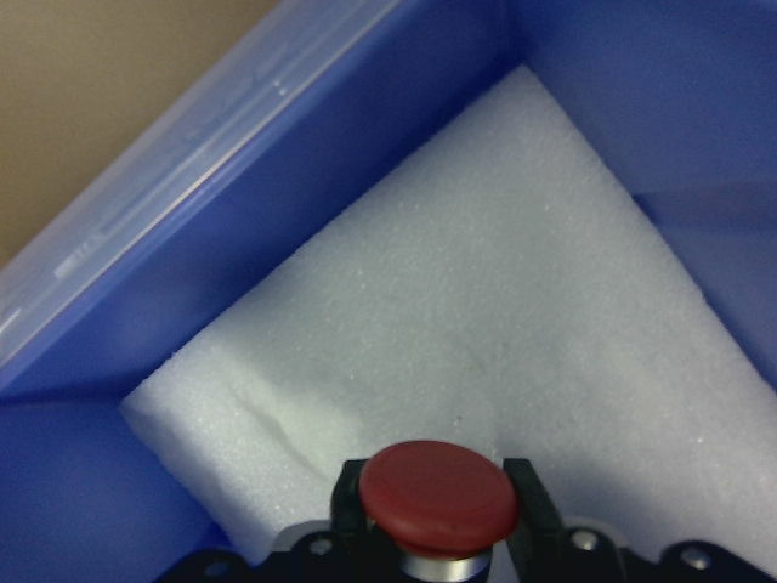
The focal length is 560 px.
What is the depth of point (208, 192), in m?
0.135
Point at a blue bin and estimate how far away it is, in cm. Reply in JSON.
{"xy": [335, 85], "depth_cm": 13.1}
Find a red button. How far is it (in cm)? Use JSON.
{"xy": [435, 494], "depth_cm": 12.8}
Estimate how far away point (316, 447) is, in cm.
18.5
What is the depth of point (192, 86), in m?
0.196
